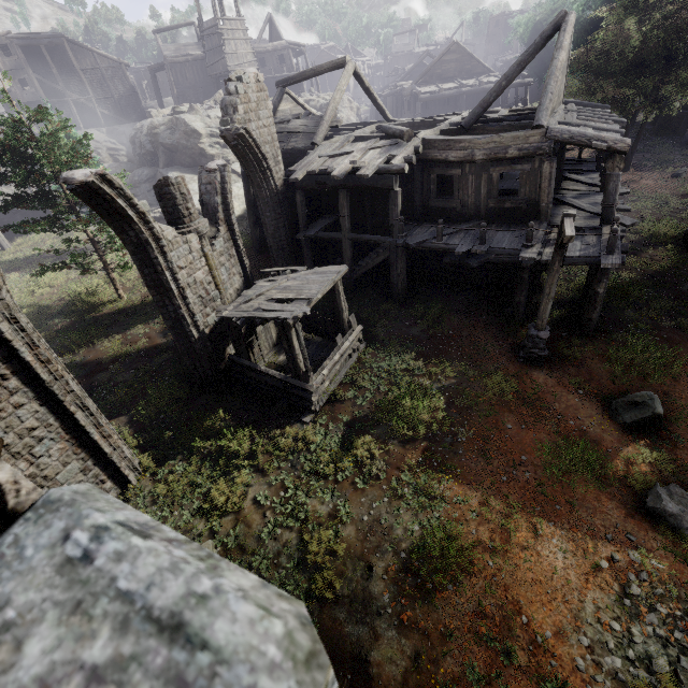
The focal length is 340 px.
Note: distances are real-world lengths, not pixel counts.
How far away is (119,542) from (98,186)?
9.67m

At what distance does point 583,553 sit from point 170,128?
35143 millimetres

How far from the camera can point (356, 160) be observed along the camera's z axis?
11.9 metres

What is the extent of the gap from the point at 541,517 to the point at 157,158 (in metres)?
35.5

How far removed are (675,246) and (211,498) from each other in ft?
73.1

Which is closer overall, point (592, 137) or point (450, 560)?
point (450, 560)

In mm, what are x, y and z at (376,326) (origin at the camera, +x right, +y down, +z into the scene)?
(1323, -716, 13883)

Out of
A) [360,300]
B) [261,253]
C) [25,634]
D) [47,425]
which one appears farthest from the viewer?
[261,253]

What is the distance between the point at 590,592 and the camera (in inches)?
257

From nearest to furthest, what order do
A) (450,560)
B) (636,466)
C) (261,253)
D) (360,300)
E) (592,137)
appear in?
(450,560) → (636,466) → (592,137) → (360,300) → (261,253)

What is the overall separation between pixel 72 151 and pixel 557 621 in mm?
21019

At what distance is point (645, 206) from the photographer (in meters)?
19.8

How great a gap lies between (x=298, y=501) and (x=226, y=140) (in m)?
12.9

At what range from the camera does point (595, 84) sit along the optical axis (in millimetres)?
21000

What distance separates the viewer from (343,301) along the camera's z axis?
11469 mm

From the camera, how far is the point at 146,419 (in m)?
11.3

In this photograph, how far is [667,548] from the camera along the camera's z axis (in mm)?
6824

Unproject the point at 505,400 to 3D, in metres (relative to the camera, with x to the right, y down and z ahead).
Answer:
(4.89, 1.70, 10.39)

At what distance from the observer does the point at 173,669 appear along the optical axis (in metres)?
0.46

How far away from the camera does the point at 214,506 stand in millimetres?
8695

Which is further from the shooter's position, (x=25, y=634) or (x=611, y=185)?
(x=611, y=185)

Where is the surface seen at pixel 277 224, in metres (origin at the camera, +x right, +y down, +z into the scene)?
(-3.06, -5.55, 15.94)

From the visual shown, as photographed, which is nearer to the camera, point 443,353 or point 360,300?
point 443,353
